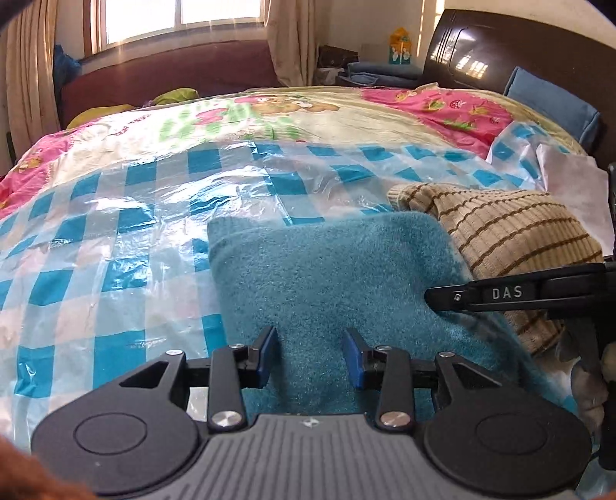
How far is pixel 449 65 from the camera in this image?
3.371 ft

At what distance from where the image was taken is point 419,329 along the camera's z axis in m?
0.170

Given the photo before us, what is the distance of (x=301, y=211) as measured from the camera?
1.156 feet

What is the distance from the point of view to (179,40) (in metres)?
1.389

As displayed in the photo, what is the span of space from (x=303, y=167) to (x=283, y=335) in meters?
0.316

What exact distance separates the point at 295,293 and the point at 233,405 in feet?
0.411

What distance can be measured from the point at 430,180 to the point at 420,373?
423 millimetres

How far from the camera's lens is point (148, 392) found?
63mm

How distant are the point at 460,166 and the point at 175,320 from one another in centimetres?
58.2

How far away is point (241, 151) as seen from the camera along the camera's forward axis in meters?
0.451

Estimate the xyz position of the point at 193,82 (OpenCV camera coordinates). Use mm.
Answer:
(-770, -1212, 1516)

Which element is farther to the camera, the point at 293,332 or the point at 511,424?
the point at 293,332

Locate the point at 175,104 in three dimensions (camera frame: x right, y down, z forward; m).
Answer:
(-0.519, -0.624, 0.905)

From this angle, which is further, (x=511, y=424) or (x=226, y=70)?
(x=226, y=70)

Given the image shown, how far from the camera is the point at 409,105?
839mm

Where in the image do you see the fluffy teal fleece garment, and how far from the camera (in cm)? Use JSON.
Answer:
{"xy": [327, 277], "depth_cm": 20.0}

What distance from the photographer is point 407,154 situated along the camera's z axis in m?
0.522

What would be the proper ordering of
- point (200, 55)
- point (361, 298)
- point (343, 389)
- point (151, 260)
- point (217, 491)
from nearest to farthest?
1. point (217, 491)
2. point (343, 389)
3. point (361, 298)
4. point (151, 260)
5. point (200, 55)
